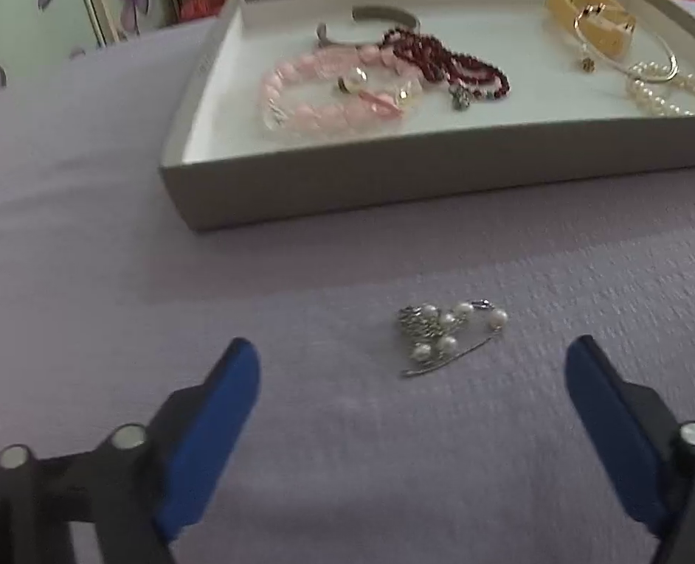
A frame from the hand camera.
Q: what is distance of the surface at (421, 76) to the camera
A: 21.4cm.
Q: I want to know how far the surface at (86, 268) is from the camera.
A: 17.6cm.
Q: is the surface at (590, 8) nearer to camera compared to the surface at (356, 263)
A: No.
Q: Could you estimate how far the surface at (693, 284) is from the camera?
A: 13.6cm.
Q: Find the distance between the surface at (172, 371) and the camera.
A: 14.5cm.
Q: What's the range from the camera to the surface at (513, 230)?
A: 16.2cm.
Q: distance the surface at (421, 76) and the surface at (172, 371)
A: 18.1cm.
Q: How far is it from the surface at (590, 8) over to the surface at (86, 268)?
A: 31.7cm.
